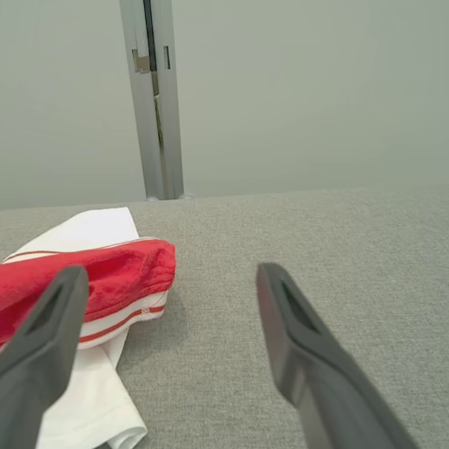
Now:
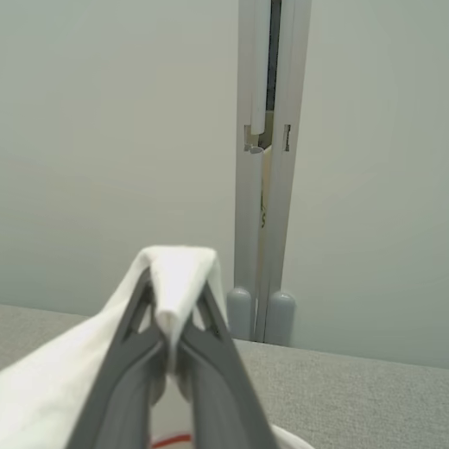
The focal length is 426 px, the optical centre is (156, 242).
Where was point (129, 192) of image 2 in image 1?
[44, 124]
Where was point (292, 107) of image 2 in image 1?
[167, 31]
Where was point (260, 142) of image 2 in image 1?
[149, 67]
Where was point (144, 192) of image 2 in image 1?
[58, 121]
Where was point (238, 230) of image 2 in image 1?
[141, 144]
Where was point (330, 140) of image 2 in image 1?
[199, 55]
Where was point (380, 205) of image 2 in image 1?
[244, 105]
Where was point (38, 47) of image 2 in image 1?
out of view
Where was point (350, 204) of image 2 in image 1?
[222, 107]
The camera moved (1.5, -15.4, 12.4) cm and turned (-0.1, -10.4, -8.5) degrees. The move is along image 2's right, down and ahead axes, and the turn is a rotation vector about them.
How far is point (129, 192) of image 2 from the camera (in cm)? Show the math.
In image 1: (44, 124)
Lens distortion: small
Corrected for the turn = (44, 124) rotated by (0.1, 10.4, 8.5) degrees = (141, 117)
Parallax in y = 117 - 192 = -75 px
Pixels from centre = 117 - 242 = -125 px
Depth = (focal length * move down - pixels from centre * move ahead) / parallax = (426 * (-15.4) - (-125) * 12.4) / (-75) = (-6560.4 - (-1550)) / (-75) = -5010.4 / (-75) = 66.8 cm
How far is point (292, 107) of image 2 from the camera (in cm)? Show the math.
In image 1: (167, 31)
Lens distortion: small
Corrected for the turn = (167, 31) rotated by (0.1, 10.4, 8.5) degrees = (278, 34)
Parallax in y = 34 - 107 = -73 px
Pixels from centre = 34 - 242 = -208 px
Depth = (focal length * move down - pixels from centre * move ahead) / parallax = (426 * (-15.4) - (-208) * 12.4) / (-73) = (-6560.4 - (-2579.2)) / (-73) = -3981.2 / (-73) = 54.5 cm
